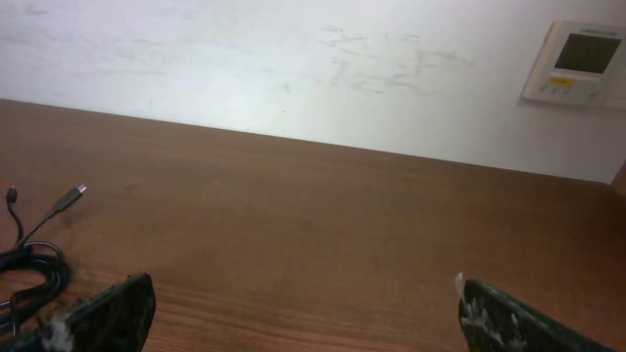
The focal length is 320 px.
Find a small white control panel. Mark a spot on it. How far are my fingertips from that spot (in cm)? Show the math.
Where the fingertips would meet: pixel (309, 291), depth ≈ 9.5 cm
Small white control panel: pixel (577, 64), depth ≈ 51.9 cm
Ahead = object depth − fingertip depth = 51.9 − 9.5 = 42.4 cm
Right of the fingertips ≈ 44.1 cm
Down from the fingertips ≈ -21.8 cm
Straight-line distance = √(ahead² + right² + down²) = √(42.4² + 44.1² + (-21.8)²) = 64.9 cm
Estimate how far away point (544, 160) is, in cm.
61.1
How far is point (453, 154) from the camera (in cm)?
62.3
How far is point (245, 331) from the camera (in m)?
0.265
